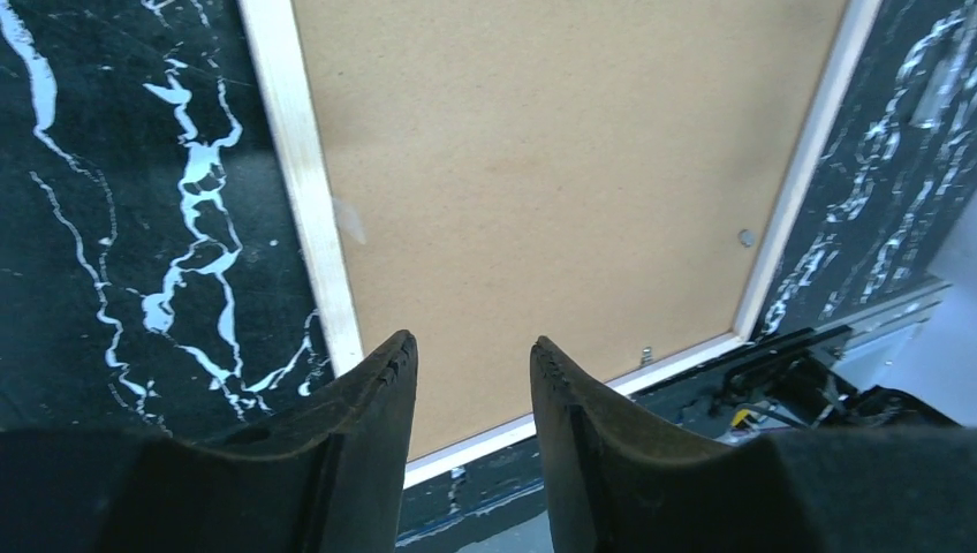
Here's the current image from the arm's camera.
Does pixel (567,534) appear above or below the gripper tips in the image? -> Pixel (567,534) appears below the gripper tips in the image.
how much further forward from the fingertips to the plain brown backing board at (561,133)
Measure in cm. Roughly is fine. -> The gripper's remaining advance to be level with the plain brown backing board at (561,133) is 13 centimeters.
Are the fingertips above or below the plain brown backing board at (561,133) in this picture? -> The fingertips appear below the plain brown backing board at (561,133) in the picture.
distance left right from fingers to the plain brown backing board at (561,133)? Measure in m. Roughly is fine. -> The side offset from the fingertips to the plain brown backing board at (561,133) works out to 0.04 meters to the right.
